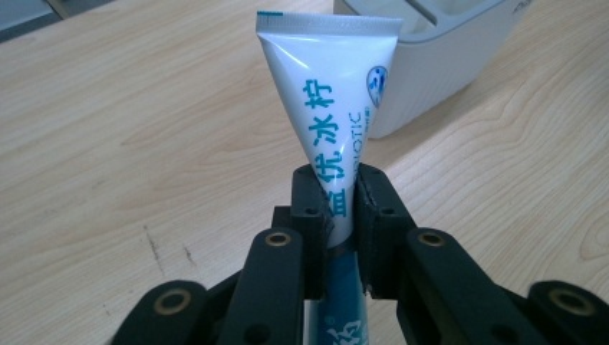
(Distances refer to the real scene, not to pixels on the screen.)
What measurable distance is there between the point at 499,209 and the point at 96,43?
40.6 cm

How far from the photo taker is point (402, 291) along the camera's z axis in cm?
7.6

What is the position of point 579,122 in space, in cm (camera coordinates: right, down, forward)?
(24.8, -4.5, 28.0)

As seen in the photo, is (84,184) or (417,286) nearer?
(417,286)

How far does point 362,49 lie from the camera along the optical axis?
0.081m

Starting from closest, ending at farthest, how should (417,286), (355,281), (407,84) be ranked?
(417,286) → (355,281) → (407,84)

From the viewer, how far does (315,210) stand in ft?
0.263

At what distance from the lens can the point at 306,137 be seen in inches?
3.49

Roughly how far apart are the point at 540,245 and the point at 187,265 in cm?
26.5

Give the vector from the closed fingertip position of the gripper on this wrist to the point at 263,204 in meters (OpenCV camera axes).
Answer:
(-0.042, 0.018, 0.133)

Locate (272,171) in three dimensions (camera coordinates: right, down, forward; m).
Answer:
(-0.027, -0.001, 0.259)

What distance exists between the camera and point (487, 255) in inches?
9.12

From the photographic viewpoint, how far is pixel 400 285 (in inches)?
3.08

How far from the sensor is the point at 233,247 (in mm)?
233

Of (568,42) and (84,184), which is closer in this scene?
(84,184)

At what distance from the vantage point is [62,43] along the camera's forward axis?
316 millimetres

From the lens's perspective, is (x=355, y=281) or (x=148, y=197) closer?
(x=355, y=281)

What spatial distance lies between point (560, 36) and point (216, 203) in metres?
0.387

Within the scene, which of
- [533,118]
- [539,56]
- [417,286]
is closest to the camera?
[417,286]

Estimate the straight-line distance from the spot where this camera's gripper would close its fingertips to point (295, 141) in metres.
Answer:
0.163

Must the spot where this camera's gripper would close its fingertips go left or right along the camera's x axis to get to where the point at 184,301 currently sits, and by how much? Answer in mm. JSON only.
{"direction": "left", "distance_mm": 32}

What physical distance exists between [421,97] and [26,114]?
1.128ft

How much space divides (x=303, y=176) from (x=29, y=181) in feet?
0.897

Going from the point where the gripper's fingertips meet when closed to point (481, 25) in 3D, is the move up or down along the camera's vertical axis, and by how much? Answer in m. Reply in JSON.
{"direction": "up", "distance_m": 0.099}

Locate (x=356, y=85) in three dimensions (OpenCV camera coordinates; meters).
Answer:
(0.014, -0.023, 0.083)

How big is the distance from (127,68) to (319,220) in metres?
0.309

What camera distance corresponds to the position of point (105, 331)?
0.208 m
